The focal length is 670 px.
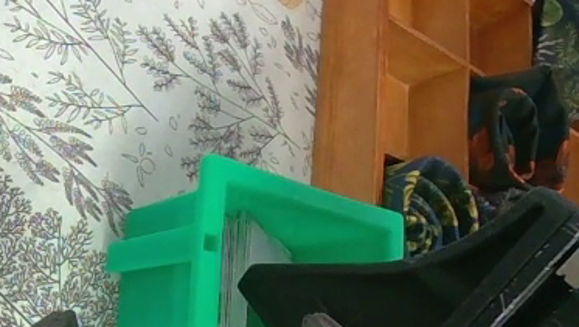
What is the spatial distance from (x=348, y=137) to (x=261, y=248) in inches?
4.78

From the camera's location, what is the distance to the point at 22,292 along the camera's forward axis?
10.62 inches

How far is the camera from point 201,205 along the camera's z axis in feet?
0.826

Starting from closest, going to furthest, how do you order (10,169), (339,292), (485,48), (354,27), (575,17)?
(339,292) → (10,169) → (354,27) → (575,17) → (485,48)

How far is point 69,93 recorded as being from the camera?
30.6cm

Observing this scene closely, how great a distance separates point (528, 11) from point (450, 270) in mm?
396

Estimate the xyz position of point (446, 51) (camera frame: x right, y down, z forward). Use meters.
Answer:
(0.097, -0.069, 0.449)

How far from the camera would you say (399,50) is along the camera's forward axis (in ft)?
1.477

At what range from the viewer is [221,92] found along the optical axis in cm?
37.4

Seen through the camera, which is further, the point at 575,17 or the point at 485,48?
the point at 485,48

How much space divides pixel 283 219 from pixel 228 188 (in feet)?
0.137

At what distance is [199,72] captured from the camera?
36.6 cm

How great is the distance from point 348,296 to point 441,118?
0.260m

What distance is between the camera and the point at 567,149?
48.1 centimetres

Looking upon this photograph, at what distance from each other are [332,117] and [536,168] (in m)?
0.159

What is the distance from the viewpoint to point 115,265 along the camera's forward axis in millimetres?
293

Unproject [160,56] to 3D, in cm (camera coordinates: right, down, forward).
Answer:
(-6.8, -5.5, 35.0)

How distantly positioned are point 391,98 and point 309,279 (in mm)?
264

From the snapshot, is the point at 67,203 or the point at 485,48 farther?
the point at 485,48

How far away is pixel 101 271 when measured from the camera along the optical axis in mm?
298

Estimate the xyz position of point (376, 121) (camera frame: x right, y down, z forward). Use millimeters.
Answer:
(47, -22, 387)

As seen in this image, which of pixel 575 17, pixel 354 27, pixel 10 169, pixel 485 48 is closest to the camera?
pixel 10 169

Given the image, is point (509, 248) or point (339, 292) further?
point (339, 292)
